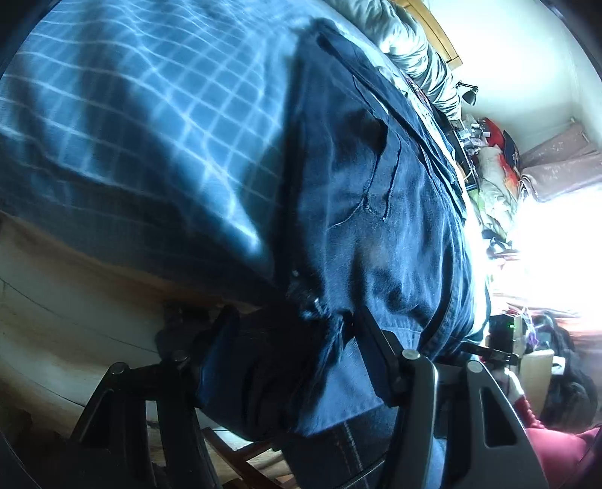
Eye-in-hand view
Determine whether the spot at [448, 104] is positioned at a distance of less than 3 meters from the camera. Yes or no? yes
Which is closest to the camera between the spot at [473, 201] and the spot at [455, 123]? spot at [455, 123]
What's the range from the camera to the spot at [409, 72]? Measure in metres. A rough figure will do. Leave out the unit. 1.0
